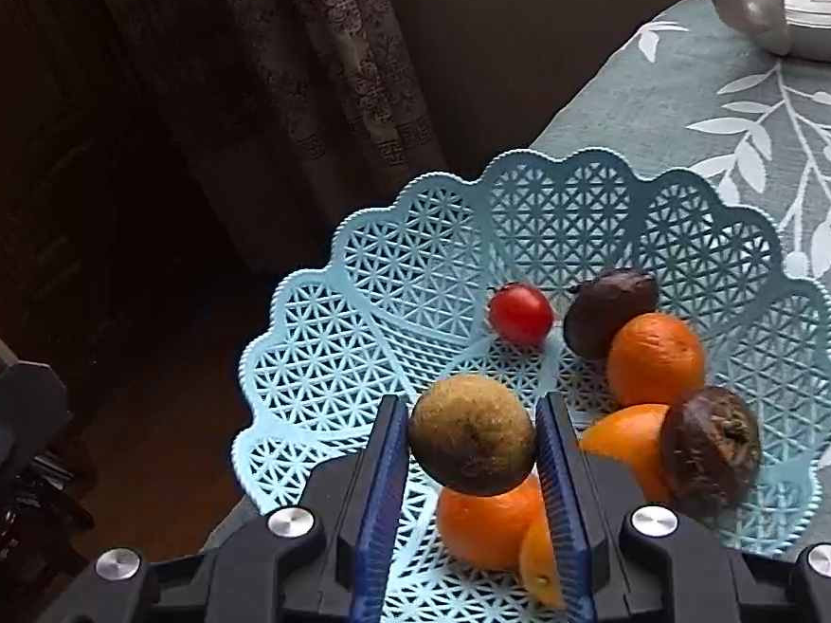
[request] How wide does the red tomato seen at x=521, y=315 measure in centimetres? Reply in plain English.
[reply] The estimated width of the red tomato seen at x=521, y=315 is 2.8 cm.
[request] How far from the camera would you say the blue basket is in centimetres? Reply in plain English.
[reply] Along the camera's viewing axis, the blue basket is 26.4 cm out.
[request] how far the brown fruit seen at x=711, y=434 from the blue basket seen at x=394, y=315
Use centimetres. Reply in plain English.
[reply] As the crow flies, the brown fruit seen at x=711, y=434 to the blue basket seen at x=394, y=315 is 15.4 cm.
